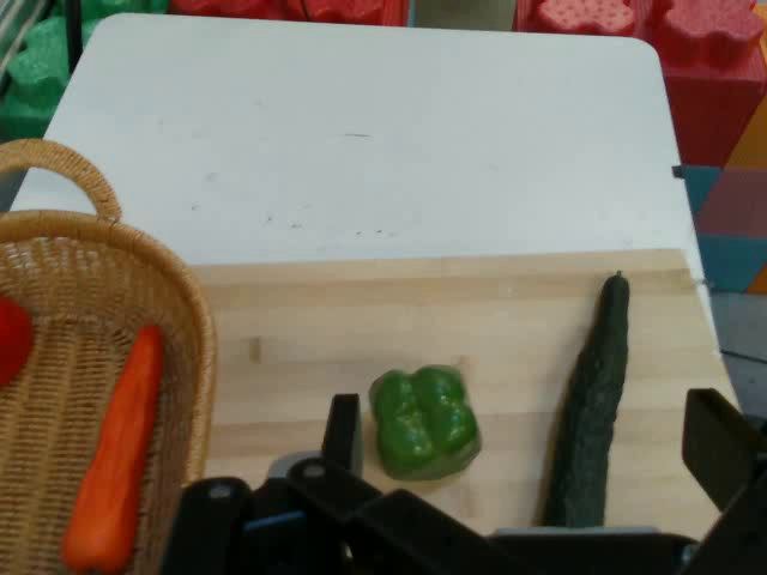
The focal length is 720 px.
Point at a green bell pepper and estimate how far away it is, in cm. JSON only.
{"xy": [422, 422], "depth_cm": 41.5}
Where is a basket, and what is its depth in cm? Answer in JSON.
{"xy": [181, 313], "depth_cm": 48.9}
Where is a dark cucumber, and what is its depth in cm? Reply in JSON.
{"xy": [590, 412], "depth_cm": 47.6}
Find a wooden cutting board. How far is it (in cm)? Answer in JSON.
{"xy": [358, 322], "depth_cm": 53.4}
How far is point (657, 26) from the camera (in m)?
1.05
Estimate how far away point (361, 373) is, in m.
0.51
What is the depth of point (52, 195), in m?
0.61
